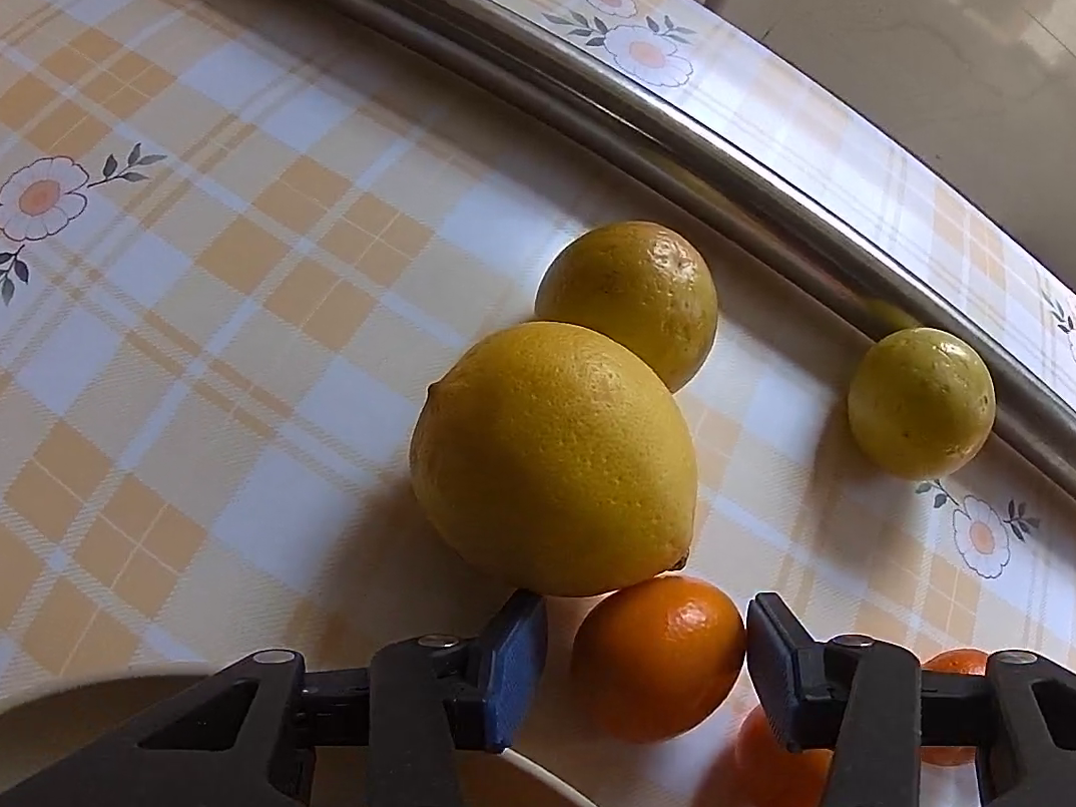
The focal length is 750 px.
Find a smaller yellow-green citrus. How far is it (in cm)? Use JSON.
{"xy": [922, 401], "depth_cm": 21.1}
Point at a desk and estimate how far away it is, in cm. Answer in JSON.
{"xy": [156, 315], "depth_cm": 15.8}
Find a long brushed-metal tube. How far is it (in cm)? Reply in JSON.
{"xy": [476, 42], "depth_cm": 21.5}
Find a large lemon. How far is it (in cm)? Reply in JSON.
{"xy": [554, 455], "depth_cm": 13.6}
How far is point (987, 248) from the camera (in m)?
0.342
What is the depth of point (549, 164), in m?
0.231
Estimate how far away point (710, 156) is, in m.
0.228
